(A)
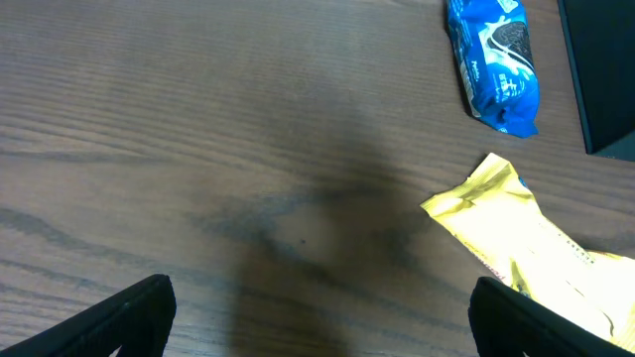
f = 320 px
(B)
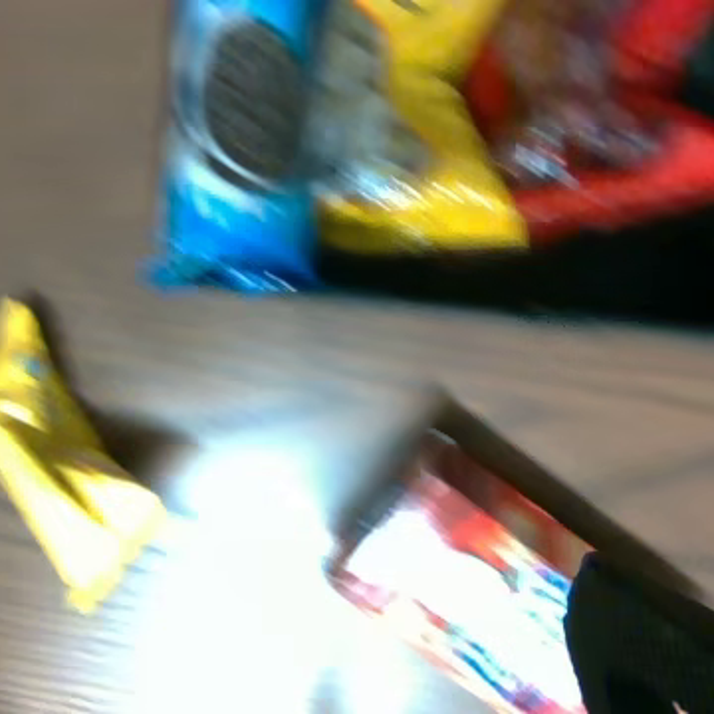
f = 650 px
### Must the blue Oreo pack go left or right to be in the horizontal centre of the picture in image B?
right

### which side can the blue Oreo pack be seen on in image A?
right

